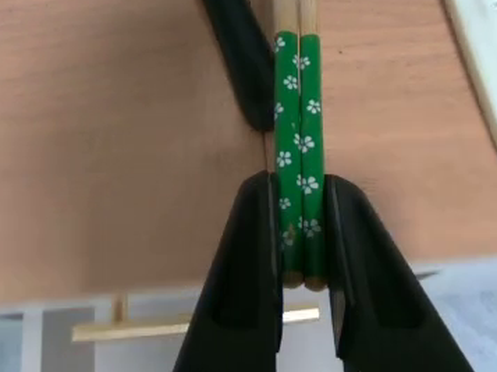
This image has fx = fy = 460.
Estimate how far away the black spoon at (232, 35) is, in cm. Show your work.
Real size ≈ 2.0 cm
Endpoints: (218, 42), (259, 25)
Apparent size = √((259 − 218)² + (42 − 25)²) = 44 px
Depth = focal length × real size / apparent size = 460 × 2.0 / 44 = 20.9 cm
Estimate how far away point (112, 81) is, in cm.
20.9
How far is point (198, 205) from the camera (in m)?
0.190
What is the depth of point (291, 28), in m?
0.165
